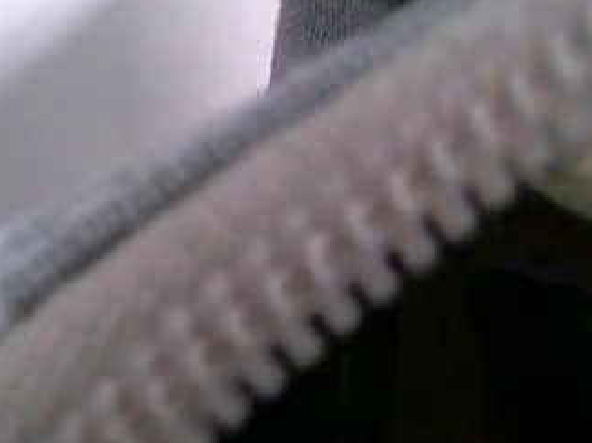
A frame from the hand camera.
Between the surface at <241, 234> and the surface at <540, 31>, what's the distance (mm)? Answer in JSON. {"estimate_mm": 26}
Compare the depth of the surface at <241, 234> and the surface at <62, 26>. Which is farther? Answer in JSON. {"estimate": "surface at <62, 26>"}
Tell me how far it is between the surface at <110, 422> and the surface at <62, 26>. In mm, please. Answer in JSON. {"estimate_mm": 193}
